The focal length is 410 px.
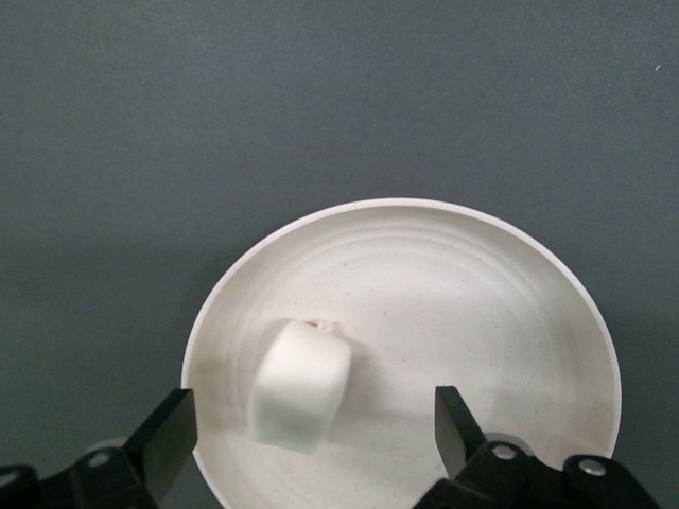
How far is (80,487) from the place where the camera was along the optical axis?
3.81 inches

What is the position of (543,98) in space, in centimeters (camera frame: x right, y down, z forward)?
(8.8, -7.1, 18.0)

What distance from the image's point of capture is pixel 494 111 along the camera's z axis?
7.18 inches

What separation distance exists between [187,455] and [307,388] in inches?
2.02

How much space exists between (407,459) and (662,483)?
0.440ft

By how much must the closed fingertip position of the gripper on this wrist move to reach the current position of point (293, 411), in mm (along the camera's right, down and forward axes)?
(-11, 3, 10)

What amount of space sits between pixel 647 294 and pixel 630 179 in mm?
56

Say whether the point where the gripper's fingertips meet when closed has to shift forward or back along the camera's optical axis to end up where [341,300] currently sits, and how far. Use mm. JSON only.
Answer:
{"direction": "forward", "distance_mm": 37}

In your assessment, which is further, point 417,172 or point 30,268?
point 30,268

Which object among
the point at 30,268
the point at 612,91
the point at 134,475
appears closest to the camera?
the point at 134,475

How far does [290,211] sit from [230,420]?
10.8 cm

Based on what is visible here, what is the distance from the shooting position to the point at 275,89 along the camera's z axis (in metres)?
0.187

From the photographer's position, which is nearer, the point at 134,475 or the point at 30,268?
the point at 134,475

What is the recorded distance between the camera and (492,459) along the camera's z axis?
0.103 m

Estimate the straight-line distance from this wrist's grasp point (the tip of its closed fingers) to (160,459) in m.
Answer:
0.061

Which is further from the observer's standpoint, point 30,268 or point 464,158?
point 30,268

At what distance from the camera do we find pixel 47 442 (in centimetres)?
24.0

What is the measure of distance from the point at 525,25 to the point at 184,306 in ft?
0.681

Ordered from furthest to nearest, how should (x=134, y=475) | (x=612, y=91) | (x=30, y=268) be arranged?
1. (x=30, y=268)
2. (x=612, y=91)
3. (x=134, y=475)

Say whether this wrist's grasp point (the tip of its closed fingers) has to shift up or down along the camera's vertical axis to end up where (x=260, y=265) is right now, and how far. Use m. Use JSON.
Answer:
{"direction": "up", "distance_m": 0.059}

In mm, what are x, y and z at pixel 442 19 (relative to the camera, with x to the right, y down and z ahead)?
(43, -103, 176)

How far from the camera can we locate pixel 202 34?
18.4 cm

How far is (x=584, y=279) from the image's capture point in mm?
196

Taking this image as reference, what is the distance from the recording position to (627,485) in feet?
0.301

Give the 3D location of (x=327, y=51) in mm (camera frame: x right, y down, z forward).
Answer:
(-7, -92, 182)

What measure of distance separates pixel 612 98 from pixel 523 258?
0.081 metres

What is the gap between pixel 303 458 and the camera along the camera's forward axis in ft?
0.716
